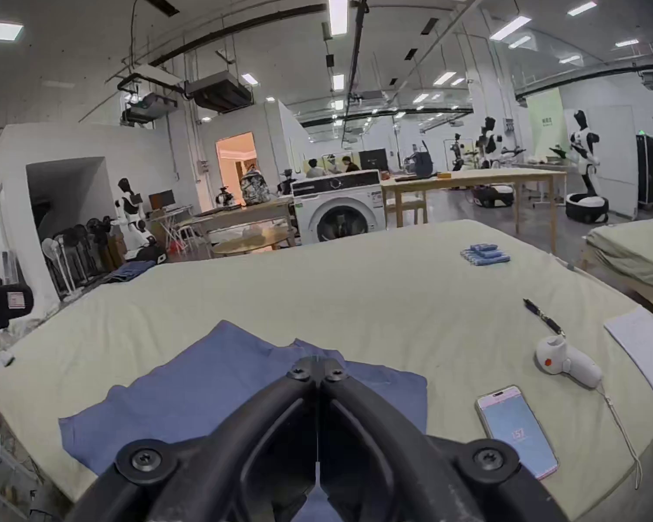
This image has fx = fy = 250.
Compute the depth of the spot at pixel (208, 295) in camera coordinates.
About 78.6 cm from the camera.
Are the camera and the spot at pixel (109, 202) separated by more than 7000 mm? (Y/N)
N
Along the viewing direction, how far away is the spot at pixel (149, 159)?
About 484.3 cm from the camera.
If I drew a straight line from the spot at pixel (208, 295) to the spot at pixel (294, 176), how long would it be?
They're about 264.9 cm apart.
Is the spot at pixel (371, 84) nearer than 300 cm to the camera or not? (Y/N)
N
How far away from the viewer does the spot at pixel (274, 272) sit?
90.3 cm or so.
